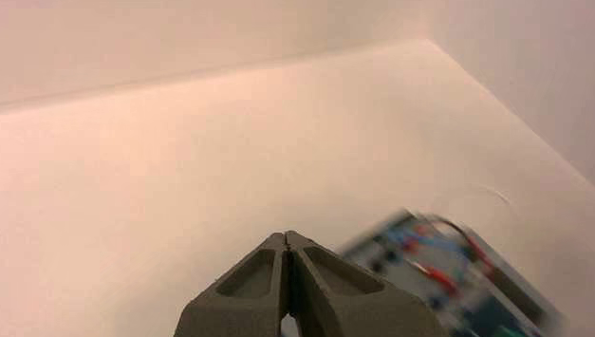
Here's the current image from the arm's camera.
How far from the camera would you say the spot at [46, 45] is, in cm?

48.9

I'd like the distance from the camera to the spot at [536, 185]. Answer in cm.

66.2

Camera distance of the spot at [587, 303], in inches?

21.1

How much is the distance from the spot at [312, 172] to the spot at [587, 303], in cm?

37.6

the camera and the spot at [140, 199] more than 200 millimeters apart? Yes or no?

yes

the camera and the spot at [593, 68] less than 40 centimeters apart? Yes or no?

no

